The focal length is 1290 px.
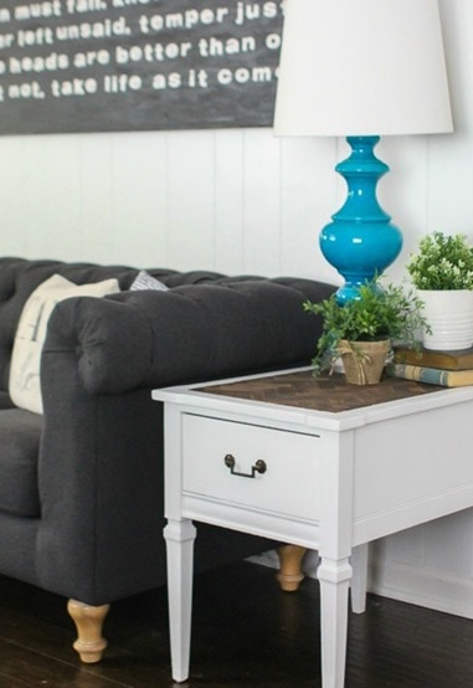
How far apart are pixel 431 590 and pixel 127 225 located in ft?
4.38

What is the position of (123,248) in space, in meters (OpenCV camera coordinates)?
(-0.32, -0.27, 3.63)

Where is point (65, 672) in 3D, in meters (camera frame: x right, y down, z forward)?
(-0.33, 0.64, 2.55)

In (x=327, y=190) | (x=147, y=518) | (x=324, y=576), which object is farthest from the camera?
(x=327, y=190)

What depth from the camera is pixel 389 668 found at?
257 cm

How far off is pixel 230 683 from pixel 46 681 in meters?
0.35

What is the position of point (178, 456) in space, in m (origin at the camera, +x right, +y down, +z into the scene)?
(-0.11, 0.21, 2.45)

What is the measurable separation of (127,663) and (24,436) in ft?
1.67

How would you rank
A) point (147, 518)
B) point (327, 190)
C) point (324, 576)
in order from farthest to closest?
point (327, 190) > point (147, 518) > point (324, 576)

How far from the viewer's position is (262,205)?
3.24 meters

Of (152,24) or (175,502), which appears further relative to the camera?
(152,24)

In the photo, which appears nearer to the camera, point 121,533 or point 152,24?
point 121,533

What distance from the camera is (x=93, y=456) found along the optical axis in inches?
98.2

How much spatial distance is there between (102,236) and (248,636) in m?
1.38

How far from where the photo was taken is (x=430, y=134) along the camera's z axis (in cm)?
283

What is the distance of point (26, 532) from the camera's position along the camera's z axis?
2646mm

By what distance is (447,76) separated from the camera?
2.78 m

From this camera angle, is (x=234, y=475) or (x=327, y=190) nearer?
(x=234, y=475)

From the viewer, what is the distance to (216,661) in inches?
103

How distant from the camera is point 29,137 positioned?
3.88 m

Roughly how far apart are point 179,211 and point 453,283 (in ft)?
3.55

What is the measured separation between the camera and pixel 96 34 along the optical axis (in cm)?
361

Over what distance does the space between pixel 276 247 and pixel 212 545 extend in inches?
32.9
